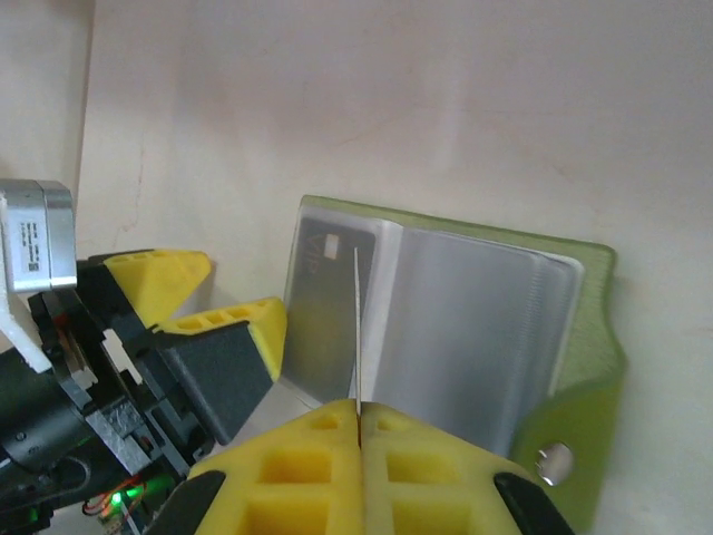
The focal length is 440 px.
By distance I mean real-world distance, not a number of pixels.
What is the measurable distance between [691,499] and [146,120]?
0.442 metres

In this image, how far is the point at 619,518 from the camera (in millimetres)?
133

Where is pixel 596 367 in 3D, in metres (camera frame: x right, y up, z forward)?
(0.075, -0.031, 0.135)

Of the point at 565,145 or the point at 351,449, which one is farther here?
the point at 565,145

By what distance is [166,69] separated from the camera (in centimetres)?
36.6

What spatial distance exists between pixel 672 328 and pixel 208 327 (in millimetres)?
167

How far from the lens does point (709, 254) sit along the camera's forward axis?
11.8cm

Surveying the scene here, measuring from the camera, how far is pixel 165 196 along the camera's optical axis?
0.364 m

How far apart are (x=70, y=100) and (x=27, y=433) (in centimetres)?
52.1

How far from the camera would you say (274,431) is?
0.077 metres

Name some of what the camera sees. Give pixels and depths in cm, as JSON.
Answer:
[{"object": "dark credit card", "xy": [325, 307], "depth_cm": 22.0}, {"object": "olive-green card holder", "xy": [579, 334], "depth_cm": 13.8}]

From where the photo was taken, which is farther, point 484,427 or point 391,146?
point 391,146

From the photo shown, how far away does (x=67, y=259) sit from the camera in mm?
180

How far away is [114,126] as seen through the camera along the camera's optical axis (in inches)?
17.99

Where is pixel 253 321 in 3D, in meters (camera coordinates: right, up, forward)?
(-0.045, -0.024, 0.196)

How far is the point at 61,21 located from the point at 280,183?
1.601ft

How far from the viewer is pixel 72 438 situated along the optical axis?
0.627 feet
